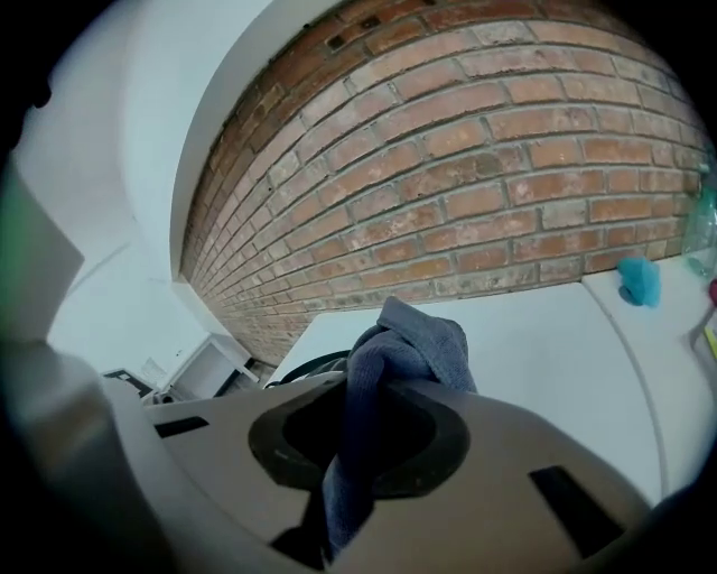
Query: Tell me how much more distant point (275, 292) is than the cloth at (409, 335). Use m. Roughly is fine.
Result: 0.59 m
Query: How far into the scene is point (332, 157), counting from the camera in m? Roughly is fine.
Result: 0.30 m
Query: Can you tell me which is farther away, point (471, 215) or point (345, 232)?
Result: point (345, 232)
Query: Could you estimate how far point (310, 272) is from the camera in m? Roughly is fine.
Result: 0.53 m
